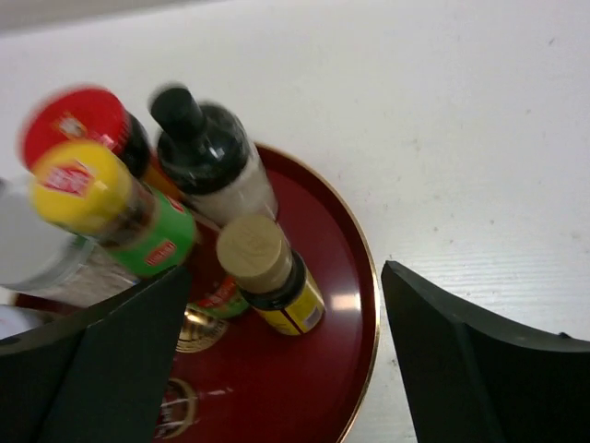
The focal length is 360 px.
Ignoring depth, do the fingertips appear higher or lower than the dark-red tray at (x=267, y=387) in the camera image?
In the camera image, the fingertips appear higher than the dark-red tray at (x=267, y=387).

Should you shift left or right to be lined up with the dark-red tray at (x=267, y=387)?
I'd say left.

